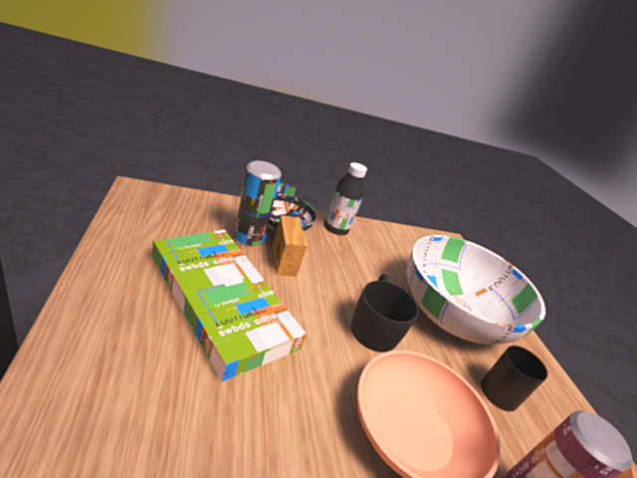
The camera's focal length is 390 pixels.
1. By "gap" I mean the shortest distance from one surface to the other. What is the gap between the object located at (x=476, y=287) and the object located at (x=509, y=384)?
~0.017 m.
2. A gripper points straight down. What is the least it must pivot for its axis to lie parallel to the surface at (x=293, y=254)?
~0 deg.
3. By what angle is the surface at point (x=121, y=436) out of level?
~0 deg.
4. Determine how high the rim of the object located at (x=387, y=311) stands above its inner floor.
~0.062 m.
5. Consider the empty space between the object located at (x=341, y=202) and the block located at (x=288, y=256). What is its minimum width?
~0.107 m.
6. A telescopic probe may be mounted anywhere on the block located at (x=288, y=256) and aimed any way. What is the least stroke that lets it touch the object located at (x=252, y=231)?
~0.015 m.
